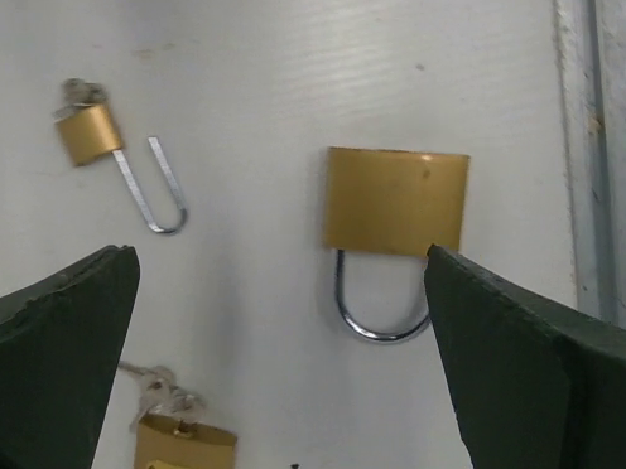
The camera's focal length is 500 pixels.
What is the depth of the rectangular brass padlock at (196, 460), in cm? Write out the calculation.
Actual size ≈ 5.7 cm
Opposite edges: (135, 454), (234, 464)
Apparent size = √((234 - 135)² + (464 - 454)²) = 100 px
Depth = focal length · actual size / apparent size = 500 · 5.7 / 100 = 28.5 cm
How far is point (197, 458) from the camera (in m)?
0.27
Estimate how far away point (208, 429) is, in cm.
28.1
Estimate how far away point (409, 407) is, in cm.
26.4
